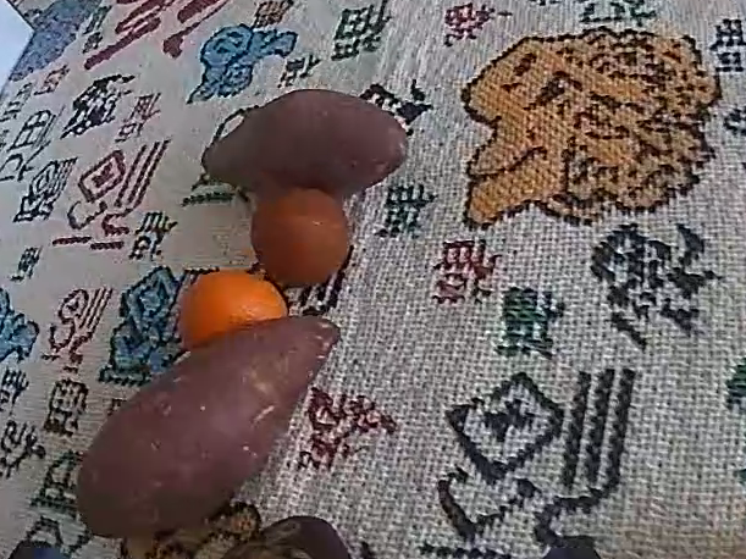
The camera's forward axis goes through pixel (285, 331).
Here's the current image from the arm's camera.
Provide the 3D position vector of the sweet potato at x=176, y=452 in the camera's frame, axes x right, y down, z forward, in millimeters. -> -33, 27, 197
